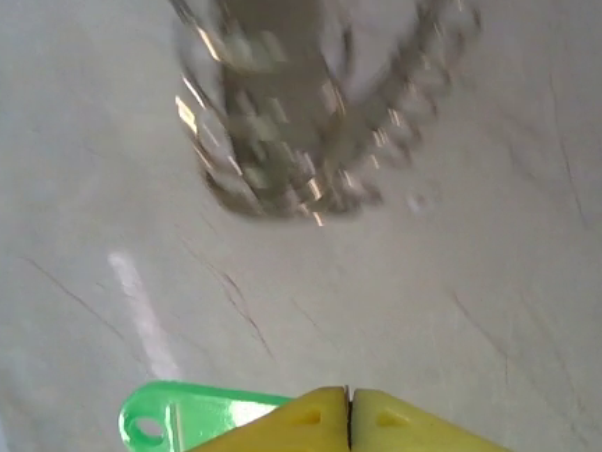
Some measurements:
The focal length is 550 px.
Q: Give the depth of the surface at (29, 370) relative to the camera. A rough figure will do.
A: 199 mm
Q: What depth does the camera see the surface at (206, 163) at? A rough figure will do.
A: 206 mm
Q: Estimate the camera's range to the surface at (151, 413). A rough figure will do.
A: 103 mm
Q: How far into the scene is the surface at (119, 152), counting from the camera? A rough figure will do.
A: 214 mm
